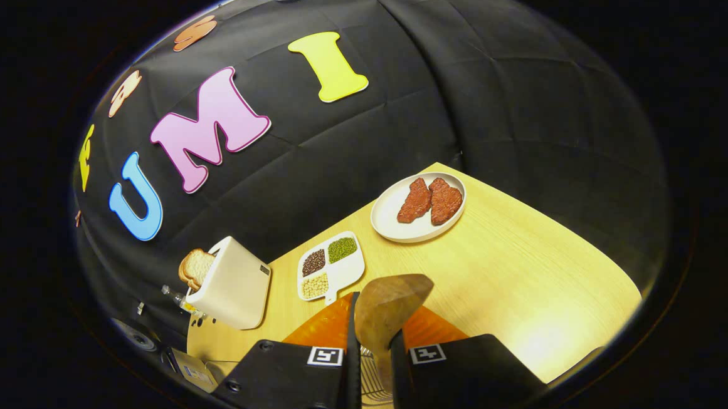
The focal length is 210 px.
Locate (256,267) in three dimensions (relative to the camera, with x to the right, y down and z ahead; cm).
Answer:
(-27.6, 18.1, 43.3)

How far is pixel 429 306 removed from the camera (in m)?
0.237

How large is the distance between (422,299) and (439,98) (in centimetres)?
79.7

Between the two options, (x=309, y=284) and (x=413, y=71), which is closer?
(x=309, y=284)

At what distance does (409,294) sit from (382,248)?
29.6 cm

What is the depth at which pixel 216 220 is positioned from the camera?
529 mm

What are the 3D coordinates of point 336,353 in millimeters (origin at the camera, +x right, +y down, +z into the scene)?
(-14, 81, 69)

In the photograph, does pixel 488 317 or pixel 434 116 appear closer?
pixel 488 317

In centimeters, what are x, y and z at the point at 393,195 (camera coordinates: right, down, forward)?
(7.2, -2.5, 48.8)

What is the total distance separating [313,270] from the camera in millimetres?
398

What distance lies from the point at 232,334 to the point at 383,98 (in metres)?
0.928

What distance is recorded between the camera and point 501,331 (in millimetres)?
150

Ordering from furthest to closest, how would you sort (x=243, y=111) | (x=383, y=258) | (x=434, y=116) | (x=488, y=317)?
(x=434, y=116)
(x=243, y=111)
(x=383, y=258)
(x=488, y=317)

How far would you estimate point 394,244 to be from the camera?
0.369m

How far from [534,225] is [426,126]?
56.2 cm

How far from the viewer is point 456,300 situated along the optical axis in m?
0.223

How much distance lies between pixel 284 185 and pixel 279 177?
0.101 feet

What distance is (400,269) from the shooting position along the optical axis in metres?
0.314

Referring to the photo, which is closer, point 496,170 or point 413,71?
point 413,71

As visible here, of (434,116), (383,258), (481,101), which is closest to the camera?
(383,258)

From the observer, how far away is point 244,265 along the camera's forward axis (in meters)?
0.400

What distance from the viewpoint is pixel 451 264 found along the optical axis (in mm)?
274

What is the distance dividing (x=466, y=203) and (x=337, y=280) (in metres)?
0.298
